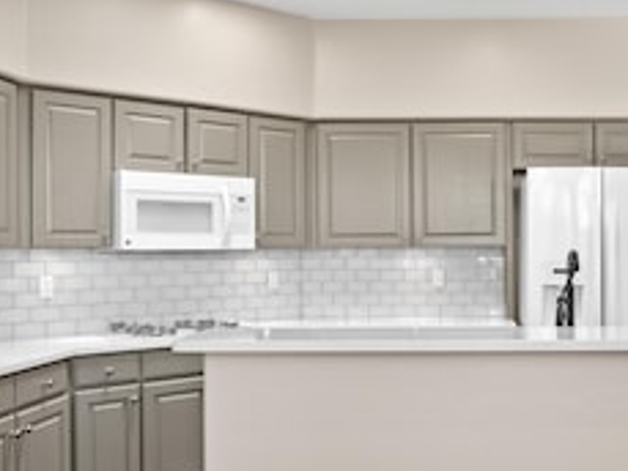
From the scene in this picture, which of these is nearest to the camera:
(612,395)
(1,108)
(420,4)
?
(612,395)

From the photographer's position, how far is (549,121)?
566cm

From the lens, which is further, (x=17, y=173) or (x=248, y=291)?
(x=248, y=291)

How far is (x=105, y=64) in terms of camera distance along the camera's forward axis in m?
5.02

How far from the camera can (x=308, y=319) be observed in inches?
238

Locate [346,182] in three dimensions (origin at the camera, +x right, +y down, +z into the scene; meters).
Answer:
(0.21, -0.32, 5.83)

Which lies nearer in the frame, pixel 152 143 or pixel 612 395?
pixel 612 395

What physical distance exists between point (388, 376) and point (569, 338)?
573 mm

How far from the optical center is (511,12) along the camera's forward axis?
5.55m

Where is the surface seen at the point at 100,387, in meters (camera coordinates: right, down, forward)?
(-0.97, 0.71, 4.61)

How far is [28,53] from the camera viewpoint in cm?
481

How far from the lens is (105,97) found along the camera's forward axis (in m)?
5.09

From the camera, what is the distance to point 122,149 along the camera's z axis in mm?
5103

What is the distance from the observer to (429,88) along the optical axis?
5776 mm

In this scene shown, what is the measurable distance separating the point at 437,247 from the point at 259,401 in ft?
10.2

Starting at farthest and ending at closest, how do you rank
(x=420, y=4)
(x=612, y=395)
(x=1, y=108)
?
1. (x=420, y=4)
2. (x=1, y=108)
3. (x=612, y=395)

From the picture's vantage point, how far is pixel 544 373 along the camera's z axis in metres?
2.88

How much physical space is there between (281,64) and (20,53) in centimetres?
153

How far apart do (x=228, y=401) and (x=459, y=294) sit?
10.5 feet

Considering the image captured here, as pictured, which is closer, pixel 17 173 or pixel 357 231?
pixel 17 173

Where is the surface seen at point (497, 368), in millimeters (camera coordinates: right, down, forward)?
(569, 411, 2907)

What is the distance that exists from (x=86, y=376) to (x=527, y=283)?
90.7 inches

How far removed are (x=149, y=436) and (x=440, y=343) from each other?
7.62 feet
